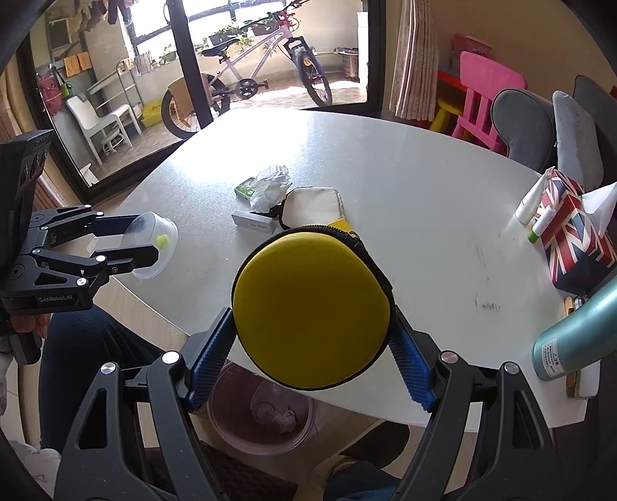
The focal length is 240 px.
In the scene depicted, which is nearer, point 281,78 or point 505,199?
point 505,199

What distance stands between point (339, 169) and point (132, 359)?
450mm

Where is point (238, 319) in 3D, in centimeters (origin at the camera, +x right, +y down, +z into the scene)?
(-3.2, 3.2, 10.4)

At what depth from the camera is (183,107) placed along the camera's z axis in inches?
48.09

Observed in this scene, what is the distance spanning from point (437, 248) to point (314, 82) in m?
1.577

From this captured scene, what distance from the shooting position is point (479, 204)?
0.966ft

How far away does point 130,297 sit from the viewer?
770 mm

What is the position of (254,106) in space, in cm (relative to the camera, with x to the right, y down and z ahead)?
(-46.7, -123.1, 173.6)

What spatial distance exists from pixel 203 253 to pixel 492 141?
3.830 feet

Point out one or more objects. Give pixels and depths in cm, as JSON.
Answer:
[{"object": "round yellow zip case", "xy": [312, 304], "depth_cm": 9.6}, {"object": "pinkish bin", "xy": [262, 416], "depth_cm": 49.4}]

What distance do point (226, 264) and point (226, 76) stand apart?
155.7 centimetres

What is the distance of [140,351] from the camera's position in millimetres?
298

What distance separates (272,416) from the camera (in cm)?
49.2

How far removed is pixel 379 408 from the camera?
165 mm

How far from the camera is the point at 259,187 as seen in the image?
0.279 meters

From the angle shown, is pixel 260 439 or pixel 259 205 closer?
pixel 259 205

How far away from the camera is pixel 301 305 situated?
97 millimetres

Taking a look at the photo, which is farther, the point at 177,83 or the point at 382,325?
the point at 177,83
